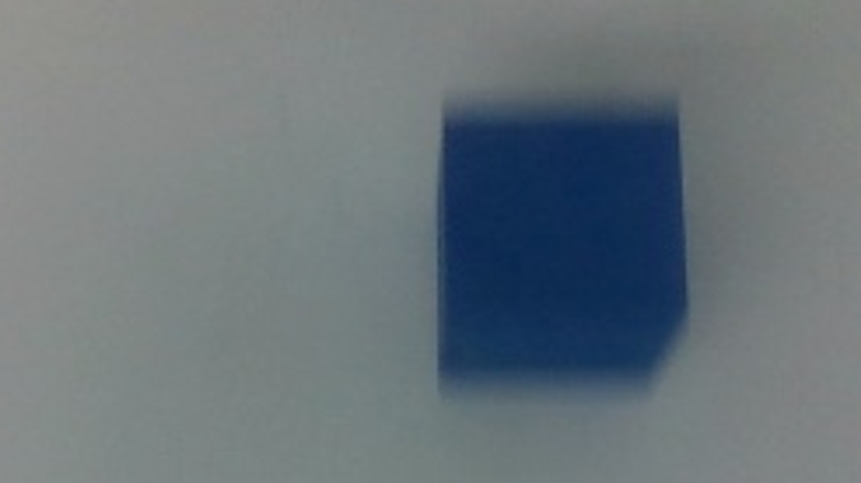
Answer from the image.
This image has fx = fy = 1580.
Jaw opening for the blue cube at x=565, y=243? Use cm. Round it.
roughly 5 cm
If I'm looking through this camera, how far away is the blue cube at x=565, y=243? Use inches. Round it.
Depth: 12 in.
